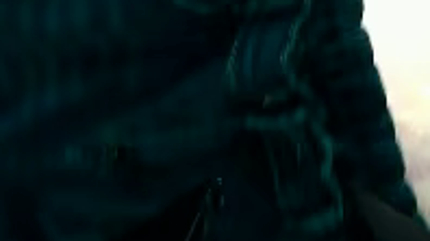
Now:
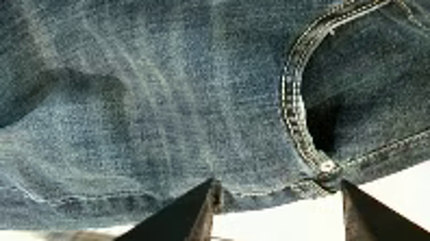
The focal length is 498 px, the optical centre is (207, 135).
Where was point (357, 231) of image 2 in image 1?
on the gripper
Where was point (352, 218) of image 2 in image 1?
on the gripper
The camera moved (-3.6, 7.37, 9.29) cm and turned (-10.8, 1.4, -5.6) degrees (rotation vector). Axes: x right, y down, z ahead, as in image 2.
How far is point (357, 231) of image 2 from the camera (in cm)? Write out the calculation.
In image 1: it moves with the camera, so can't triangulate
Depth by eye ≈ 14.1 cm
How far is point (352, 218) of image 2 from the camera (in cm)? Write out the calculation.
In image 1: it moves with the camera, so can't triangulate
Depth by eye ≈ 14.4 cm
